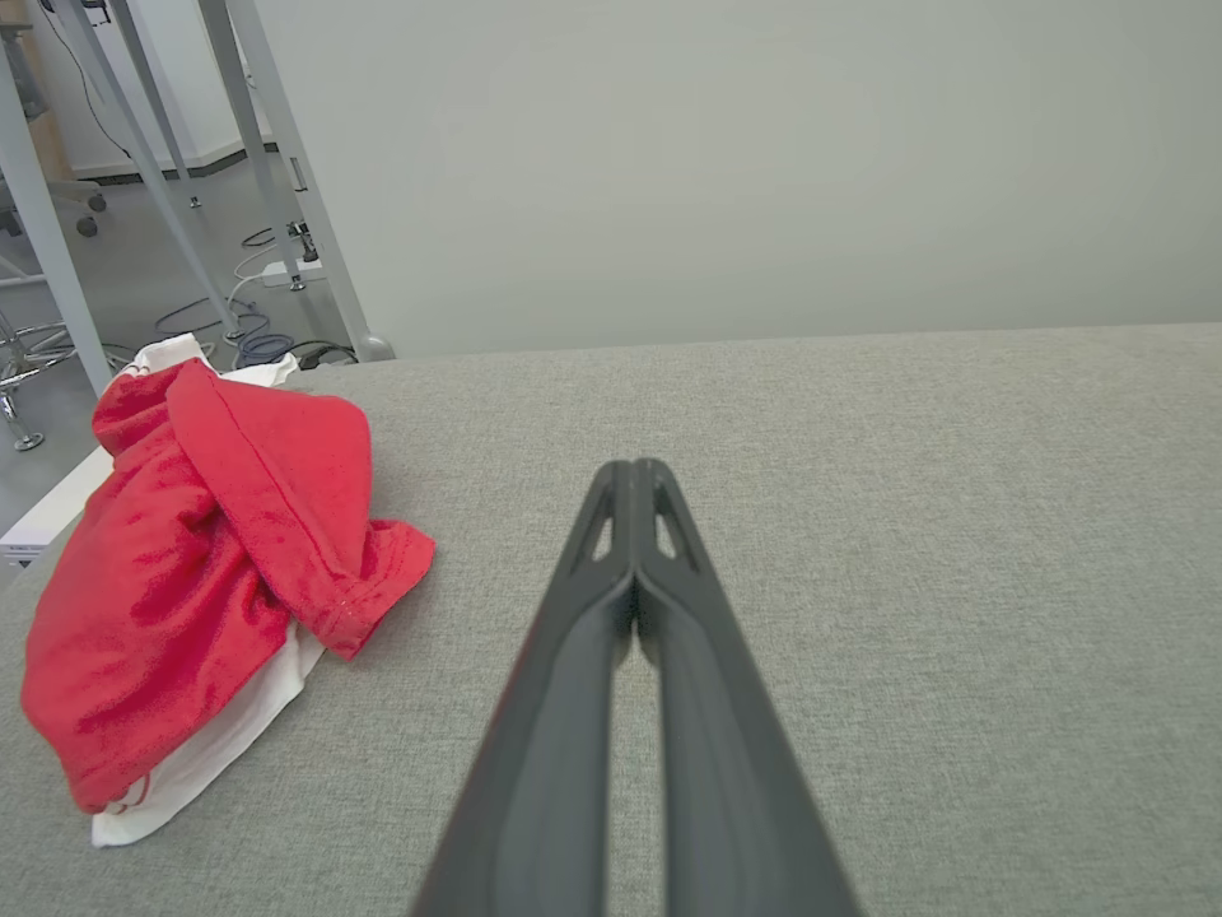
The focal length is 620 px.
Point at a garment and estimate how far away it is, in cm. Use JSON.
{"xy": [229, 552], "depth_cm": 25.0}
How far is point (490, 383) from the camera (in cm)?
43.2
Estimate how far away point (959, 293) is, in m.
0.634
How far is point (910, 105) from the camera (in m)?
0.533
